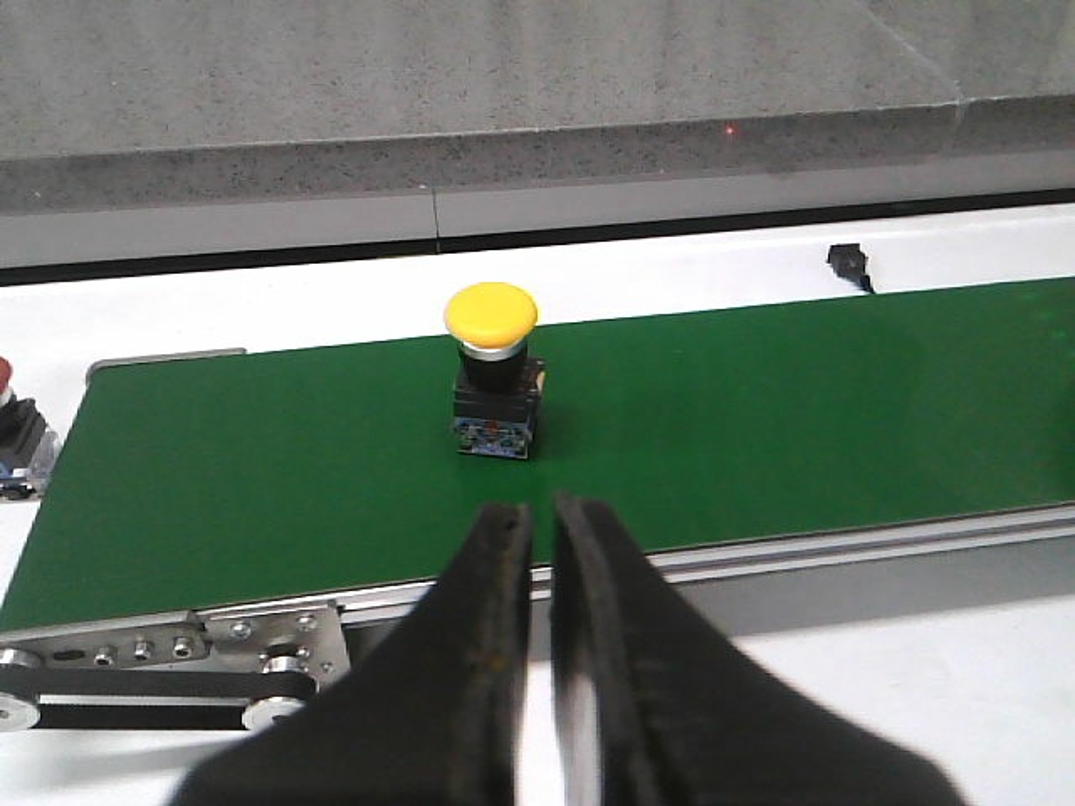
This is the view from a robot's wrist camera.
the yellow button located at <491, 314> width across (cm):
3.5
camera range to the yellow button located at <491, 314> (cm):
31.8
